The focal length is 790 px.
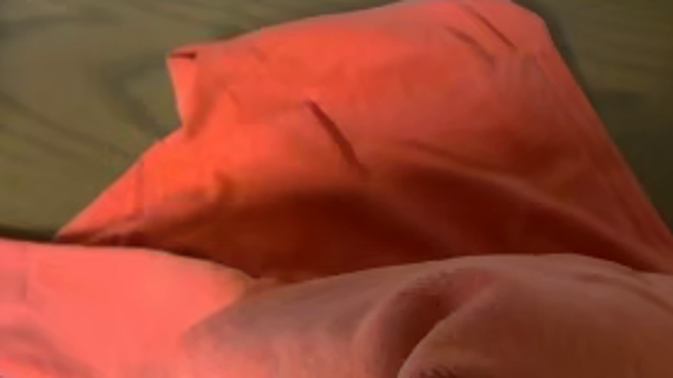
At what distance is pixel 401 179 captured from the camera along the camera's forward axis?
0.41 meters

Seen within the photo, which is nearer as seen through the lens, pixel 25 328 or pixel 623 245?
pixel 623 245

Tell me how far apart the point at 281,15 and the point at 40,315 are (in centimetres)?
21.1

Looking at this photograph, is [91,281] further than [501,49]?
Yes

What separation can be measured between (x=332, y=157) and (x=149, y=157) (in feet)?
0.36

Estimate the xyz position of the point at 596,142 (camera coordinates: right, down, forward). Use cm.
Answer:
(12.7, -2.3, 37.6)

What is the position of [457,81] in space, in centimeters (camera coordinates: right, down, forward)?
(6.3, -5.6, 40.7)

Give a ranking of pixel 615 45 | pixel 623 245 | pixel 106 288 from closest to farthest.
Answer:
1. pixel 623 245
2. pixel 615 45
3. pixel 106 288

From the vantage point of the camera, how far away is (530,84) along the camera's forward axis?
394mm

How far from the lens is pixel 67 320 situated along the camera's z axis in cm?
43.7

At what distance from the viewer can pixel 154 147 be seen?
45.8 centimetres

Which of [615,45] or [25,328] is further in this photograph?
[25,328]

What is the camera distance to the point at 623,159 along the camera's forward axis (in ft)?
1.22

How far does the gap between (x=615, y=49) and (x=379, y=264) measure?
0.16 metres

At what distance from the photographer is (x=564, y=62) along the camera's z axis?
39.1 cm

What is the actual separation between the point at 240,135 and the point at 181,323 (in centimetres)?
10.5

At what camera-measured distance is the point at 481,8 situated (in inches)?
16.15

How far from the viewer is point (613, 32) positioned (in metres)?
0.39

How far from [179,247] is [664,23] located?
27.9 centimetres

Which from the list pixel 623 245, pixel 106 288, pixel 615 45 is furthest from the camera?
pixel 106 288

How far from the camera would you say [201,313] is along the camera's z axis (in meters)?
0.41

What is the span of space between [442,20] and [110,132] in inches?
8.00

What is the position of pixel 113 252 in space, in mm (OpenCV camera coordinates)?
(-118, 34, 436)
